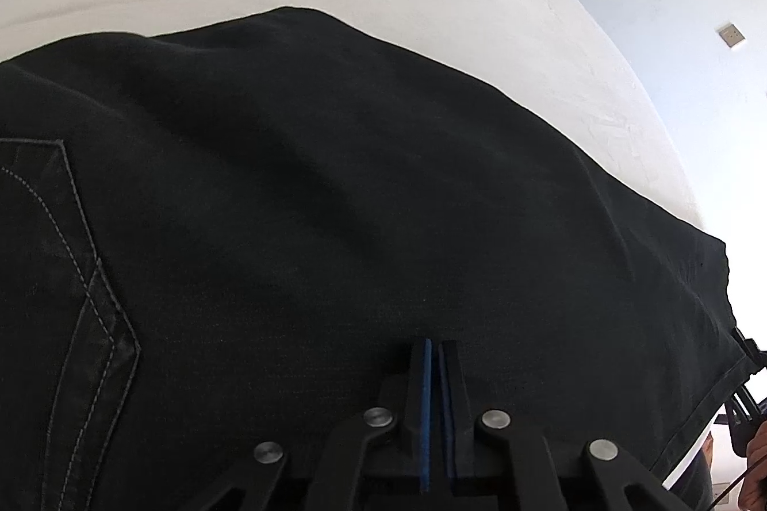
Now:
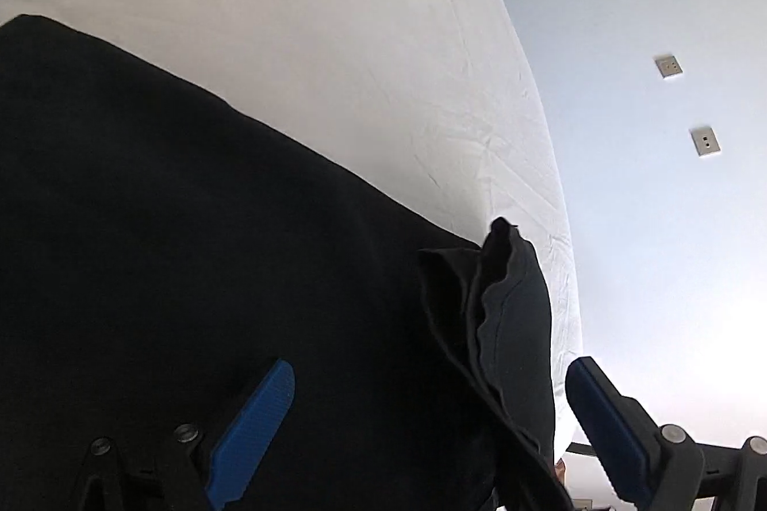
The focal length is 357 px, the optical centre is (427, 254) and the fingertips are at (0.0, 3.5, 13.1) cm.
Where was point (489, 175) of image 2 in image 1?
[638, 153]
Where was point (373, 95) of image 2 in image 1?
[549, 93]
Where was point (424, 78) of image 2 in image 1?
[571, 79]
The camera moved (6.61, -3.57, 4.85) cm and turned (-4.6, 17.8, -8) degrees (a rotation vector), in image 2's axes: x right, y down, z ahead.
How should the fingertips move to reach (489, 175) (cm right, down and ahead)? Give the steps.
Match in image 1: (638, 153)
Lens distortion: too large to triangulate
Depth ≈ 28.9 cm
Right of the camera ≈ 5.1 cm
Down from the camera ≈ -6.7 cm
From the fingertips = (right, down, depth) - fingertips = (5.1, -6.7, 28.9) - (0.0, 3.5, 13.1) = (5.1, -10.2, 15.8) cm
Between the fingers? no
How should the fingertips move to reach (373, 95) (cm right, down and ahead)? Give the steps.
Match in image 1: (549, 93)
Lens distortion: too large to triangulate
Depth ≈ 19.4 cm
Right of the camera ≈ -3.2 cm
Down from the camera ≈ -9.4 cm
From the fingertips = (right, down, depth) - fingertips = (-3.2, -9.4, 19.4) - (0.0, 3.5, 13.1) = (-3.2, -12.9, 6.3) cm
Between the fingers? no
